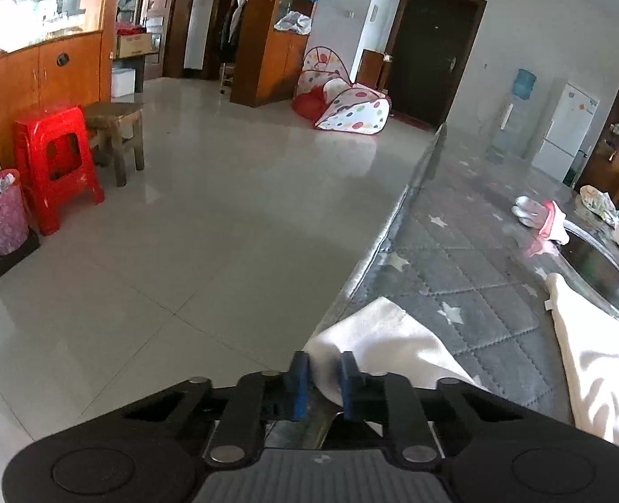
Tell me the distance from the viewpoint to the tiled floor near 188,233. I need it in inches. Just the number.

51.9

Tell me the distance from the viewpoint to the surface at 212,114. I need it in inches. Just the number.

105.2

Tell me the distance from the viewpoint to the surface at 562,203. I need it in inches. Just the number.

23.8

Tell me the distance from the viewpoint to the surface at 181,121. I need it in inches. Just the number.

95.4

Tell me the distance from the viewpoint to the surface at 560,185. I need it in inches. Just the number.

30.1

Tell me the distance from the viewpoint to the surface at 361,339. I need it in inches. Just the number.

6.8

